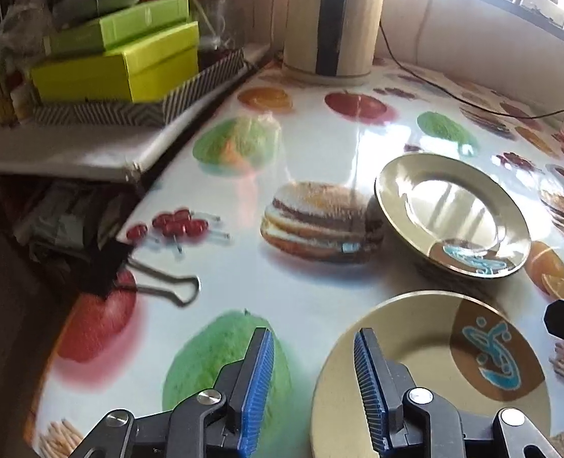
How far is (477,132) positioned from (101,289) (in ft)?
1.559

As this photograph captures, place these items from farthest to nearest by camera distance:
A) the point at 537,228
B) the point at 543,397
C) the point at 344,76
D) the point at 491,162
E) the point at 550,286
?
1. the point at 344,76
2. the point at 491,162
3. the point at 537,228
4. the point at 550,286
5. the point at 543,397

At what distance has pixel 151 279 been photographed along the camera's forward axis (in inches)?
8.02

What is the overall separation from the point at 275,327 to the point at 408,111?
34.4cm

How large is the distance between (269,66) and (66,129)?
13.68 inches

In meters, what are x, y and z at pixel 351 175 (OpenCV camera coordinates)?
(0.063, -0.050, 0.278)

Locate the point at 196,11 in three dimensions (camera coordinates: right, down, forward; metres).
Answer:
(-0.149, -0.365, 0.413)

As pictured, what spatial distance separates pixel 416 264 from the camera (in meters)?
0.211

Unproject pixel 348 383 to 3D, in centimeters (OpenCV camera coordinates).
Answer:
(3.4, 8.1, 14.7)

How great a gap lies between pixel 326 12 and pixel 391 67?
0.789 ft

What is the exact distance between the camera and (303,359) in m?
0.167

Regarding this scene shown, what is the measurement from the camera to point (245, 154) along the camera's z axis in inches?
11.68

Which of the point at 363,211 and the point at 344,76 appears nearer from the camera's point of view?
the point at 363,211

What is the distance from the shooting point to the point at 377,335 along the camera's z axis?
6.19 inches

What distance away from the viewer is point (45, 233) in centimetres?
56.3

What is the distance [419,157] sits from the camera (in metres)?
0.273

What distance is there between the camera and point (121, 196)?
58.0cm

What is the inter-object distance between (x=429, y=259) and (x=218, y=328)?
0.144 m

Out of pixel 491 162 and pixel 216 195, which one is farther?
pixel 491 162

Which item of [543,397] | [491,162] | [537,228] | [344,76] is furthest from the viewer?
[344,76]

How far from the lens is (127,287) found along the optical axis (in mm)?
200

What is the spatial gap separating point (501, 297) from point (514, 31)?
622 mm

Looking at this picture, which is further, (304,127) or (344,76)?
(344,76)
